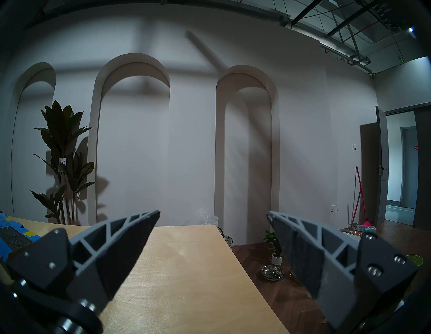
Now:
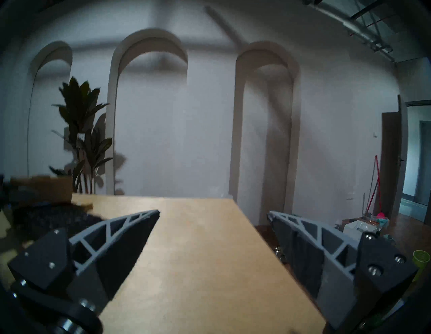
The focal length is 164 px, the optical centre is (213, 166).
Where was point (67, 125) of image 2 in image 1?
[48, 149]
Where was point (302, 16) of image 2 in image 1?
[279, 38]
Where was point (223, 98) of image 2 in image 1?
[205, 120]
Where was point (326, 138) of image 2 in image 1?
[306, 154]
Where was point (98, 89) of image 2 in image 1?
[80, 113]
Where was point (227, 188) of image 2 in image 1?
[212, 209]
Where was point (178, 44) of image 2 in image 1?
[161, 68]
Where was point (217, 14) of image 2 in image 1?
[198, 39]
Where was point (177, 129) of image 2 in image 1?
[160, 151]
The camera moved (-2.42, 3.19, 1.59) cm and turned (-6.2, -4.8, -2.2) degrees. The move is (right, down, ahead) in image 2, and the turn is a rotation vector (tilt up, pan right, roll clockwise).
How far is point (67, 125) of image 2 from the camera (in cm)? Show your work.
Same point in image 1: (48, 149)
Lens distortion: too large to triangulate
Estimated depth: about 150.5 cm
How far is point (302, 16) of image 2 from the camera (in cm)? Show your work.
Same point in image 1: (279, 38)
Lens distortion: too large to triangulate
Estimated depth: about 167.8 cm
